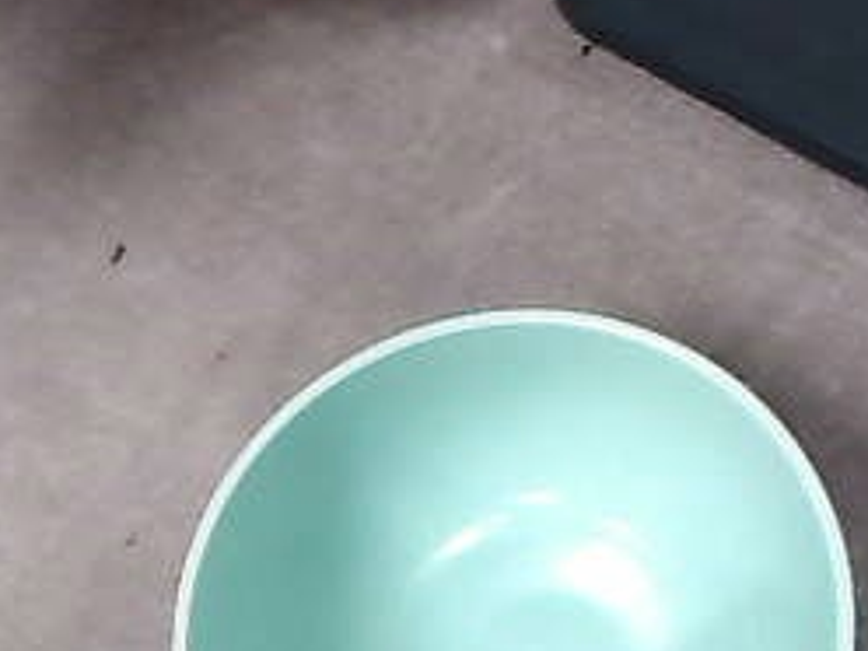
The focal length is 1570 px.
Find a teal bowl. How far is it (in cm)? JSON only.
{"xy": [512, 614], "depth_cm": 33.0}
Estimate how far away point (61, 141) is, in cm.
41.5
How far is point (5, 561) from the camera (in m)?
0.384
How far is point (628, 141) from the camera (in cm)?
35.7
